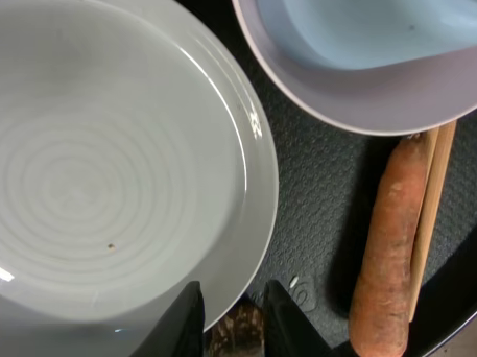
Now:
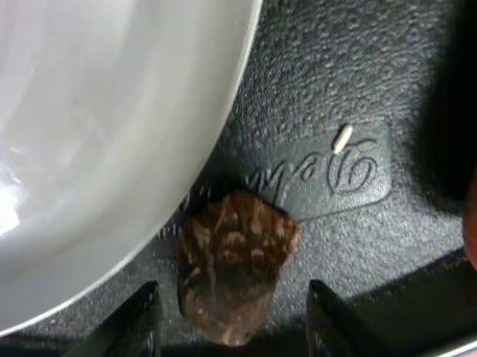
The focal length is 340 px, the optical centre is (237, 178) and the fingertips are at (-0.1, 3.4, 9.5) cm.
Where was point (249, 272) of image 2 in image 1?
[250, 342]
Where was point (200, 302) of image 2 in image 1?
[226, 356]
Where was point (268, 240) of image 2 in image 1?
[259, 327]
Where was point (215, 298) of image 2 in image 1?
[234, 353]
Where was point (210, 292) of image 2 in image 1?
[232, 351]
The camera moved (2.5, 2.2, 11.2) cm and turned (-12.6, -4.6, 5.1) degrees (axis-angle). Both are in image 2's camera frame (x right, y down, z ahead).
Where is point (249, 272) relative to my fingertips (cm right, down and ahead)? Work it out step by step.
In image 1: (250, 342)
Lens distortion: small
Without the rotation = (250, 342) rotated by (12.6, 4.6, -5.1) degrees = (286, 256)
Parallax in x = 286 - 249 = 37 px
Pixels from centre = 286 - 237 = 49 px
Depth = (focal length * move right - pixels from centre * move ahead) / parallax = (340 * 2.5 - 49 * 11.2) / 37 = (850 - 548.8) / 37 = 301.2 / 37 = 8.1 cm
Right of the camera = (x - centre x) * depth / focal length = (249 - 237) * 8.1 / 340 = 0.3 cm
Down from the camera = (y - centre y) * depth / focal length = (272 - 178) * 8.1 / 340 = 2.2 cm
From the fingertips = (right, down, depth) - fingertips = (0.3, 2.2, 8.1) - (-0.1, 3.4, 9.5) = (0.4, -1.2, -1.4) cm
Between the fingers? maybe
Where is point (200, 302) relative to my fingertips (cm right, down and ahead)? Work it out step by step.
In image 1: (226, 356)
Lens distortion: small
Without the rotation = (226, 356) rotated by (12.6, 4.6, -5.1) degrees = (265, 269)
Parallax in x = 265 - 200 = 65 px
Pixels from centre = 265 - 237 = 28 px
Depth = (focal length * move right - pixels from centre * move ahead) / parallax = (340 * 2.5 - 28 * 11.2) / 65 = (850 - 313.6) / 65 = 536.4 / 65 = 8.3 cm
Right of the camera = (x - centre x) * depth / focal length = (200 - 237) * 8.3 / 340 = -0.9 cm
Down from the camera = (y - centre y) * depth / focal length = (302 - 178) * 8.3 / 340 = 3.0 cm
From the fingertips = (right, down, depth) - fingertips = (-0.9, 3.0, 8.3) - (-0.1, 3.4, 9.5) = (-0.8, -0.4, -1.2) cm
Between the fingers? yes
